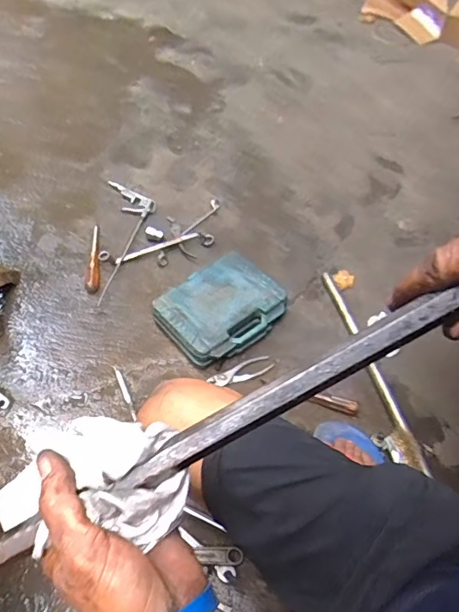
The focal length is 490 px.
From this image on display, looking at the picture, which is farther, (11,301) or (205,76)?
(205,76)

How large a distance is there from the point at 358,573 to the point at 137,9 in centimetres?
179.6

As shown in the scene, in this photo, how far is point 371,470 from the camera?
0.50 metres

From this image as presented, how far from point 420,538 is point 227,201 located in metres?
0.94

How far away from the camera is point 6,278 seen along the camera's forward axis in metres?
1.00

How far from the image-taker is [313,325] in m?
1.04

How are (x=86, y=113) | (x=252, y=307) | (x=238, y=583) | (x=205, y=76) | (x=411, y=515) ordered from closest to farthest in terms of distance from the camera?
(x=411, y=515) → (x=238, y=583) → (x=252, y=307) → (x=86, y=113) → (x=205, y=76)

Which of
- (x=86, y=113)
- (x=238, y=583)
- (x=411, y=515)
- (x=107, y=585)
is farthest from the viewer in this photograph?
(x=86, y=113)

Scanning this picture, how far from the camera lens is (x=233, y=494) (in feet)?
1.63

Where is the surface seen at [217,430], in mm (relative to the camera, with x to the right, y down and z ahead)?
(-8, 71, 268)

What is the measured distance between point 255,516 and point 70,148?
113.1cm

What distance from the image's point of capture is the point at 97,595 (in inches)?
8.87

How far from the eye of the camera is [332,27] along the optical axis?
1.71 metres

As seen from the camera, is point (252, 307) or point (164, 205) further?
point (164, 205)

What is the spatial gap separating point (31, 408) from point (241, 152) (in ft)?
2.78

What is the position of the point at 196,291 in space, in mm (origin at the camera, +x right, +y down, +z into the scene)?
(-73, -22, 1004)

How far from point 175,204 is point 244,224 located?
0.576 ft

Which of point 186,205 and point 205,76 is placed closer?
point 186,205

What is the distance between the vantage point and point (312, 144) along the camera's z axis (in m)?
1.37

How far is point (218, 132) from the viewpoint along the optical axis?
138.6cm

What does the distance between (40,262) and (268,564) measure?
83.4cm

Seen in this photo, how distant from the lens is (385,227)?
1.22 meters

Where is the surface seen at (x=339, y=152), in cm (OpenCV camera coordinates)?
(26.5, -37.6, 136.6)
